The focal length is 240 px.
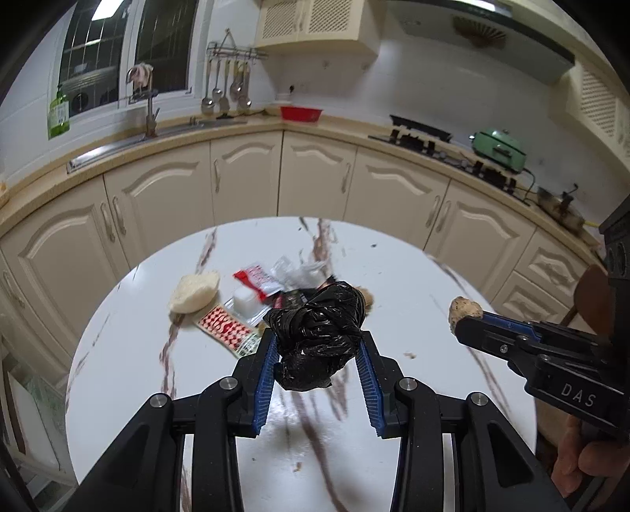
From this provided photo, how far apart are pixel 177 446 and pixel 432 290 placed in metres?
0.365

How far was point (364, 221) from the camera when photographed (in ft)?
3.868

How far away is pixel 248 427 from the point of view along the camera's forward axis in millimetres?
67

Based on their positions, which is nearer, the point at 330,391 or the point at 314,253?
the point at 330,391

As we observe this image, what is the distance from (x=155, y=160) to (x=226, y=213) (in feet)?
1.525

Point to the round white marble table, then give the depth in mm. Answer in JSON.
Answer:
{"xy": [414, 299], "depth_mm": 329}

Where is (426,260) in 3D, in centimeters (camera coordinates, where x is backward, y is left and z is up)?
(-41.1, -19.4, 3.6)

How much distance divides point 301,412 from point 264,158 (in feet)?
3.945

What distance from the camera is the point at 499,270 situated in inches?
35.78

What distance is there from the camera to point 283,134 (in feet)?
3.725

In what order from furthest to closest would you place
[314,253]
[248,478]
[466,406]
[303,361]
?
[314,253], [248,478], [303,361], [466,406]

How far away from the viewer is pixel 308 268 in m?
0.345

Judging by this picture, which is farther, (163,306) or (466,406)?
(163,306)

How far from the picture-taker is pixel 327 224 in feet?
1.498

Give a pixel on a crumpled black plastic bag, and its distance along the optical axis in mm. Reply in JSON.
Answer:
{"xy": [315, 315], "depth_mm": 120}

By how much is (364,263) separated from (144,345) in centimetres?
31.8

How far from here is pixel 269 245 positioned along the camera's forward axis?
0.380 metres

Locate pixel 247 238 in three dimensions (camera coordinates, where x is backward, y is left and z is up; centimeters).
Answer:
(-39.0, 11.0, 6.8)

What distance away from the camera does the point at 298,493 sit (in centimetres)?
14.1
